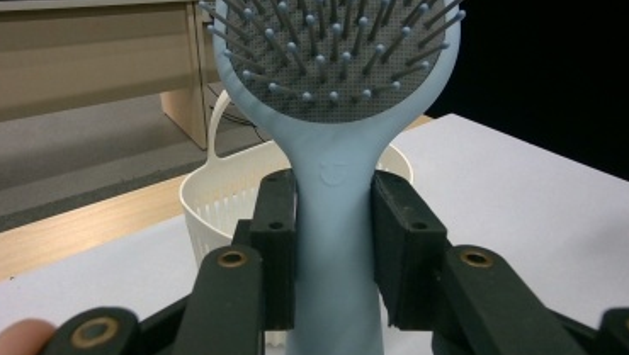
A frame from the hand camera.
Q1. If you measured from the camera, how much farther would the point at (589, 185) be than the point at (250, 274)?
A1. 0.390m

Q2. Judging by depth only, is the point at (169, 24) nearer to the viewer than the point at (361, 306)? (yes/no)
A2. no

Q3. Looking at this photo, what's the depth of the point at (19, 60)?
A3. 1.163m

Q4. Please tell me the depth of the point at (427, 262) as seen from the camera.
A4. 0.077m

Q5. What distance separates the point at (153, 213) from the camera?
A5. 0.385m

